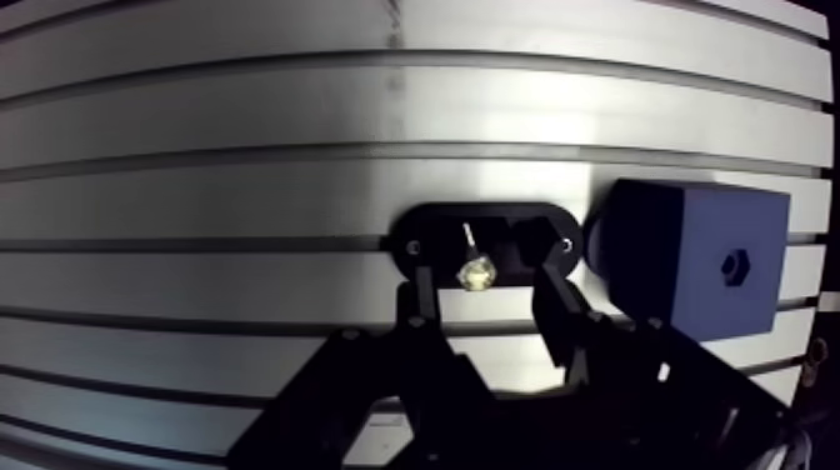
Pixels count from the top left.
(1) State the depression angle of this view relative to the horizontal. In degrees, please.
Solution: 80
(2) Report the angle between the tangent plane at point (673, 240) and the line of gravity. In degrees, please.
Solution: 6
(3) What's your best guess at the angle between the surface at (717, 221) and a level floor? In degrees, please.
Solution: 1
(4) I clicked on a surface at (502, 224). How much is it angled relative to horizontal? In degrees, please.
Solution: 25
